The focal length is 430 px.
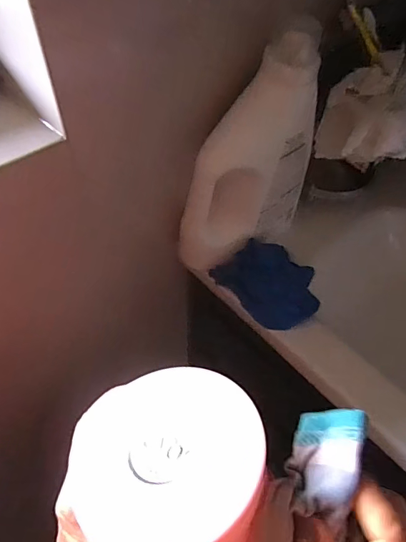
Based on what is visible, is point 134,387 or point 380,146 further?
point 380,146

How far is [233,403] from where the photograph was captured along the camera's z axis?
9.35 inches

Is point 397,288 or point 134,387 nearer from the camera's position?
point 134,387

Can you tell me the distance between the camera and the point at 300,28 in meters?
0.434

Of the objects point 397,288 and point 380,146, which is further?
point 397,288

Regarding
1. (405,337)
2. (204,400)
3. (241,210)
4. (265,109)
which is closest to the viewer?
(204,400)

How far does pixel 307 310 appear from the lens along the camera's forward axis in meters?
0.566

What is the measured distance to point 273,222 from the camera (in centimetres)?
60.9

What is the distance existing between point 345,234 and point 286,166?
0.279 metres

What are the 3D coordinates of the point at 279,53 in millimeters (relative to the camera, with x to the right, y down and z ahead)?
(80, -226, 450)

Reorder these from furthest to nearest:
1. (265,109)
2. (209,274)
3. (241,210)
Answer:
(209,274) > (241,210) > (265,109)

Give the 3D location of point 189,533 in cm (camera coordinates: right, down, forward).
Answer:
(-0.6, 12.2, 20.1)

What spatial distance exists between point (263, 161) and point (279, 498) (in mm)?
366

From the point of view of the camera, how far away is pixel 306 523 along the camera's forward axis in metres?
0.211

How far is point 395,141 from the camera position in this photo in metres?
0.499

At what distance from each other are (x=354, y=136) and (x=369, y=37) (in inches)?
6.00

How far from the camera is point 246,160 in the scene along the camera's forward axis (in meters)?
0.488

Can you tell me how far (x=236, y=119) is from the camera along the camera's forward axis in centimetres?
47.8

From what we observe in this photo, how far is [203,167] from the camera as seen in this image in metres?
0.495

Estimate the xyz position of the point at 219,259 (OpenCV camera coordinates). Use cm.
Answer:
(2.3, -1.5, 59.6)

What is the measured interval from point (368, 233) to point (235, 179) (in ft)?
1.175

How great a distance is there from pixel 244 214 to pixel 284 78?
0.163 meters
